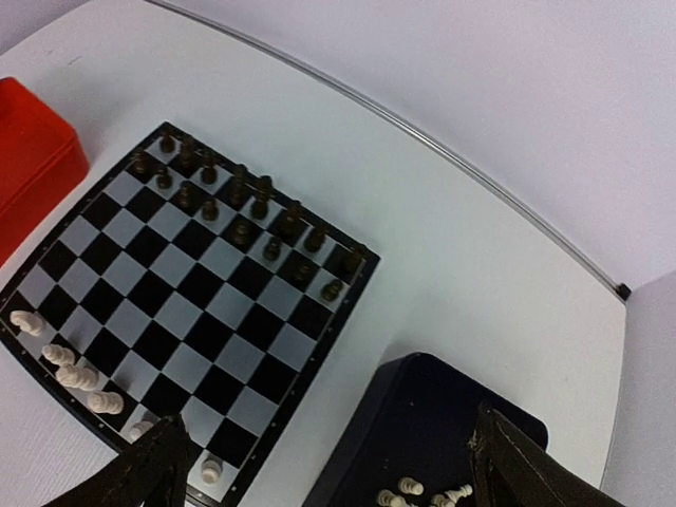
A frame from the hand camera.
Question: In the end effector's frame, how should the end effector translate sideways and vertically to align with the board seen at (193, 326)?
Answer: 0.111 m left, 0.092 m down

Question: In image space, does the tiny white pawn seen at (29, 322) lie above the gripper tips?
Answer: yes

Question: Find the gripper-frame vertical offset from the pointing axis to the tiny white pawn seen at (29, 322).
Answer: 0.058 m down

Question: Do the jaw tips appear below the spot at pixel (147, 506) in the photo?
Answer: no

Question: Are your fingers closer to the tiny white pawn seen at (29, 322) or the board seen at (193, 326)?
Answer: the board

